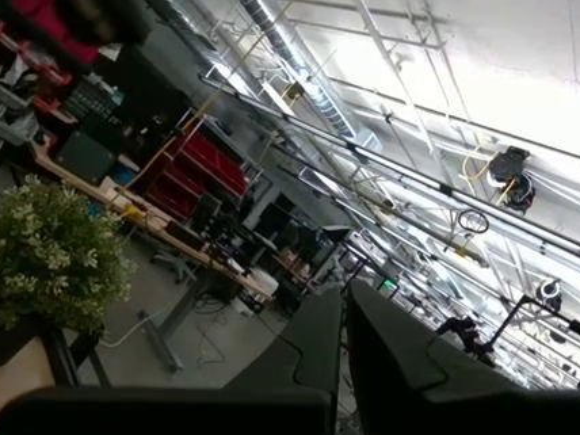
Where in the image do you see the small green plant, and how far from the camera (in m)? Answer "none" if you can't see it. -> [44, 254], 0.45 m
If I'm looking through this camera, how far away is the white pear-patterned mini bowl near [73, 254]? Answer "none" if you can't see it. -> none
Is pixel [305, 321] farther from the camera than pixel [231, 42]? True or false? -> False.
